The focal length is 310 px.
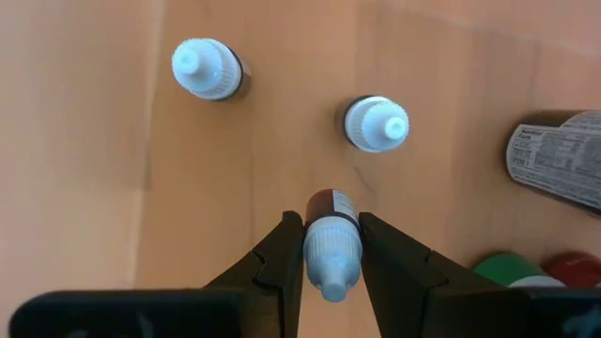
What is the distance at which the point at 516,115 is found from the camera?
12.7 cm

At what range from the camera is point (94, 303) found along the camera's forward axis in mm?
35

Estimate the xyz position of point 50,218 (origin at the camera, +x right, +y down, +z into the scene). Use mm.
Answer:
(-110, 21, 132)

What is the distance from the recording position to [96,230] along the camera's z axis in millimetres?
133

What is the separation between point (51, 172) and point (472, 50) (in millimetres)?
180

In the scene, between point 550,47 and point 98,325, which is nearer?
point 98,325

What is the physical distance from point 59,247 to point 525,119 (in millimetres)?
210

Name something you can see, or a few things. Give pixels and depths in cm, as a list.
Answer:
- small food coloring bottle [331, 246]: 8.8 cm

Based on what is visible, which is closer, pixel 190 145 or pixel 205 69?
pixel 205 69

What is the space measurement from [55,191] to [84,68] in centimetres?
5.4

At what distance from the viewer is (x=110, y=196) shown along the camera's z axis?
0.427 ft

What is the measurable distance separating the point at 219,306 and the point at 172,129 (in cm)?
10.4

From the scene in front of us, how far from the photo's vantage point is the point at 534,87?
0.408ft

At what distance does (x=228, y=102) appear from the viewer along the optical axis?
0.402ft

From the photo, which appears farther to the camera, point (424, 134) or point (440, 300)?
point (424, 134)

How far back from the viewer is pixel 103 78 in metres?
0.12

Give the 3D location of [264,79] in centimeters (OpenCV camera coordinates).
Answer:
(-1.5, -3.6, 12.1)

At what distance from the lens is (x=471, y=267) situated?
0.468 feet
